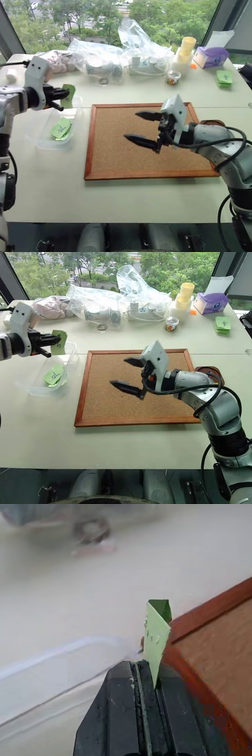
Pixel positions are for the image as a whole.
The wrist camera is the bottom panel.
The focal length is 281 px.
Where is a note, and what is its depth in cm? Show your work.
Location: (155, 637)
Edges: (153, 685), (159, 600)
Apparent size = √((159 − 153)² + (685 − 600)²) = 85 px
Real size ≈ 2.5 cm
Depth = focal length × real size ÷ apparent size = 281 × 2.5 ÷ 85 = 8.3 cm
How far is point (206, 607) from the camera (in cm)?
25.8
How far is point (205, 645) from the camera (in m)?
0.241
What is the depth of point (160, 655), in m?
0.074
